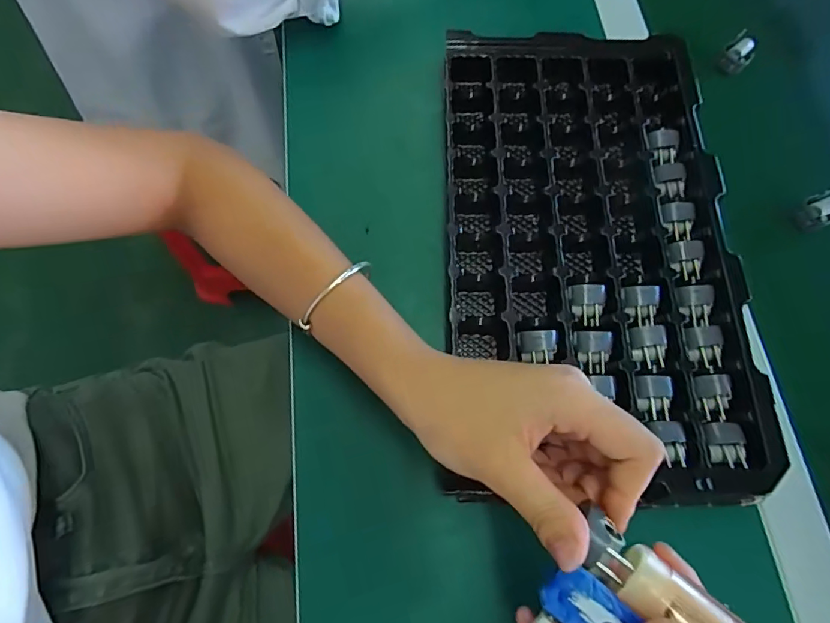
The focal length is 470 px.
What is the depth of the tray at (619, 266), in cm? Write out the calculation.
Edges: (539, 32), (649, 506)
True size ≈ 35.7 cm
Size in pixels = sqrt((649 - 539)^2 + (506 - 32)^2) = 487 px
Distance = focal length * true size / size in pixels = 470 * 35.7 / 487 = 34.5 cm
